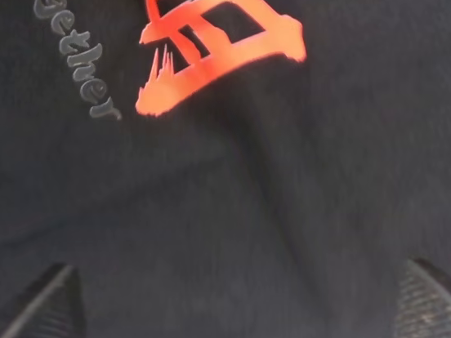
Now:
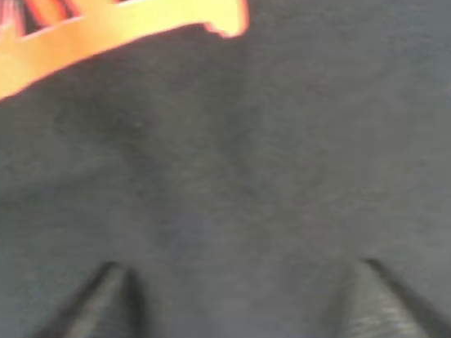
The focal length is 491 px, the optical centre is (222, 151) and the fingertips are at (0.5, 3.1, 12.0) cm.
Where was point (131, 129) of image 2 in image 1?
[242, 124]
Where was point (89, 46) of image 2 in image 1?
[215, 72]
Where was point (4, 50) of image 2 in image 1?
[163, 83]
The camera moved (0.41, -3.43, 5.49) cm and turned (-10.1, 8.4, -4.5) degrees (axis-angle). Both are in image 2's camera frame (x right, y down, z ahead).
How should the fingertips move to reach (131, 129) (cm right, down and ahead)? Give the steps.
Match in image 1: (242, 124)
Lens distortion: small
With the camera's turn undone = (242, 124) rotated by (10.1, -8.4, 4.5) degrees = (175, 34)
Shift in y = 34 - 129 = -95 px
Pixels from centre = 34 - 151 = -117 px
Depth = (focal length · move down - pixels from centre · move ahead) / shift = (491 · (-3.43) - (-117) · 5.49) / (-95) = (-1684.13 - (-642.33)) / (-95) = -1041.8 / (-95) = 11.0 cm
Right of the camera = (x - centre x) · depth / focal length = (131 - 222) · 11.0 / 491 = -2.0 cm
Down from the camera = (y - centre y) · depth / focal length = (129 - 151) · 11.0 / 491 = -0.5 cm
Offset = (right, down, depth) - fingertips = (-2.0, -0.5, 11.0) - (0.5, 3.1, 12.0) = (-2.5, -3.6, -1.0) cm
Between the fingers? no
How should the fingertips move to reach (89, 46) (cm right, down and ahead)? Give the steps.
Match in image 1: (215, 72)
Lens distortion: small
With the camera's turn undone = (215, 72) rotated by (10.1, -8.4, 4.5) degrees = (150, -25)
Shift in y = -25 - 46 = -71 px
Pixels from centre = -25 - 151 = -176 px
Depth = (focal length · move down - pixels from centre · move ahead) / shift = (491 · (-3.43) - (-176) · 5.49) / (-71) = (-1684.13 - (-966.24)) / (-71) = -717.89 / (-71) = 10.1 cm
Right of the camera = (x - centre x) · depth / focal length = (89 - 222) · 10.1 / 491 = -2.7 cm
Down from the camera = (y - centre y) · depth / focal length = (46 - 151) · 10.1 / 491 = -2.2 cm
Offset = (right, down, depth) - fingertips = (-2.7, -2.2, 10.1) - (0.5, 3.1, 12.0) = (-3.2, -5.3, -1.9) cm
Between the fingers? no
